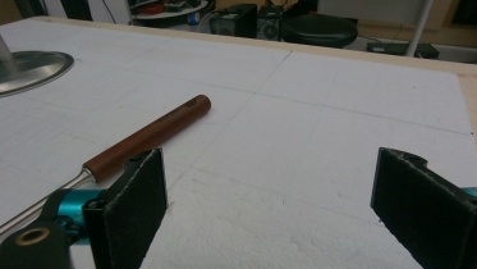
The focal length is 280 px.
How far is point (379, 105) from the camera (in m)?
0.26
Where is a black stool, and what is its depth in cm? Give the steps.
Location: (312, 28)
Opposite edges: (282, 26), (357, 34)
Apparent span = √((357 − 282)² + (34 − 26)²) = 75 px
True span ≈ 29.2 cm
Distance from the camera = focal length × true span ÷ apparent span = 280 × 29.2 ÷ 75 = 109.0 cm
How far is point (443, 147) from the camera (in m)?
0.21
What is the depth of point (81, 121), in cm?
26.7
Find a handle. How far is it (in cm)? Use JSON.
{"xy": [145, 140], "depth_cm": 21.6}
